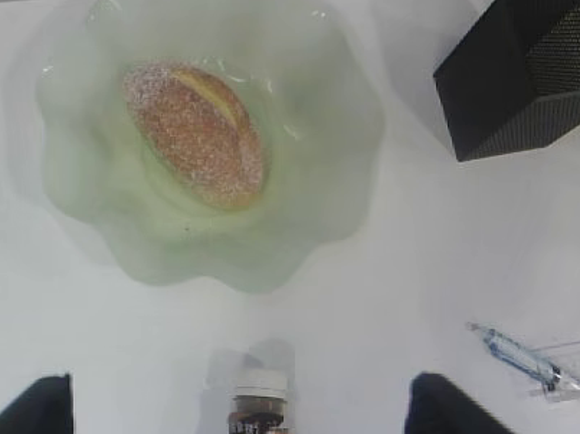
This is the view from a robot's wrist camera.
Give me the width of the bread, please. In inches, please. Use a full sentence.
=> Side to side, the width of the bread is about 2.4 inches.
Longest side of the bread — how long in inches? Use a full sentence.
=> Lengthwise, the bread comes in at around 4.3 inches.
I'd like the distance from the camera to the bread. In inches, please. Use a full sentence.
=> Relative to the camera, the bread sits at a depth of 16.9 inches.
